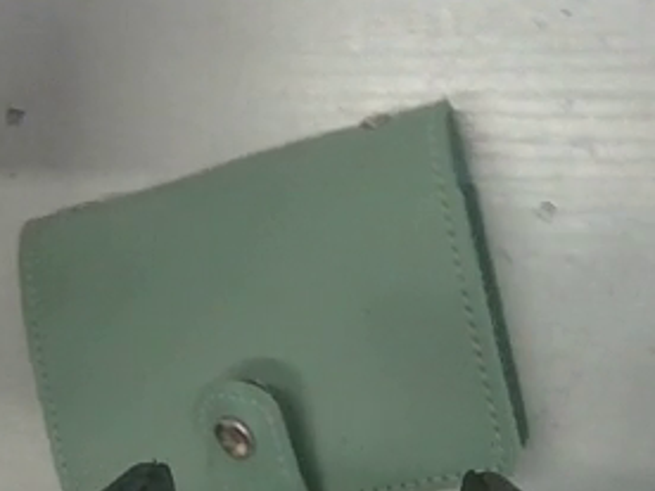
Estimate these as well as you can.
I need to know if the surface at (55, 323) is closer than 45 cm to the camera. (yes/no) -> Yes.
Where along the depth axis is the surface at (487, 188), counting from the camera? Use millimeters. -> Approx. 222 mm.
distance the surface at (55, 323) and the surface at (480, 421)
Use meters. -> Approx. 0.104 m.
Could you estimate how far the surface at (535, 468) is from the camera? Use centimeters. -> Approx. 21.7 cm.
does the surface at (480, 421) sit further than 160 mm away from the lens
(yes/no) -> Yes.
